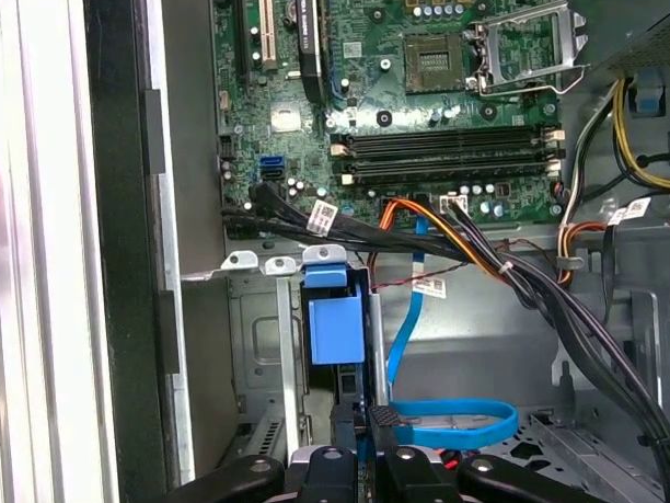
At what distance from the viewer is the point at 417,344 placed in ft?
1.085

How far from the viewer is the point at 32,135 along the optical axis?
34.1 cm

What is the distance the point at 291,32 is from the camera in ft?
1.026

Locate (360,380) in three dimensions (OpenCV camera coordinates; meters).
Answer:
(0.011, 0.053, 0.179)

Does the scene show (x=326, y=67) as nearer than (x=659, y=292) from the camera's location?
No

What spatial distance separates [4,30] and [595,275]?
0.466 meters

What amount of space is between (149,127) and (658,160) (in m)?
0.346

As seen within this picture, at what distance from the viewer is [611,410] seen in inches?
10.76

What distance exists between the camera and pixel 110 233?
0.159 meters

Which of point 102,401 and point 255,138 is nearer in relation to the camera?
point 255,138

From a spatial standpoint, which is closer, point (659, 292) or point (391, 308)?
point (659, 292)

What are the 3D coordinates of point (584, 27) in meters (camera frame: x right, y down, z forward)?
(0.163, -0.146, 0.284)

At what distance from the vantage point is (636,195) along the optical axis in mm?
315

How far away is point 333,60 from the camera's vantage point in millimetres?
311

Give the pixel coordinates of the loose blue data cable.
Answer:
(445, 412)

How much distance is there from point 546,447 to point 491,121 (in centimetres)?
22.6

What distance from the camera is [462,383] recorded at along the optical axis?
1.083 ft

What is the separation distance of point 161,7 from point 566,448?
0.315 metres
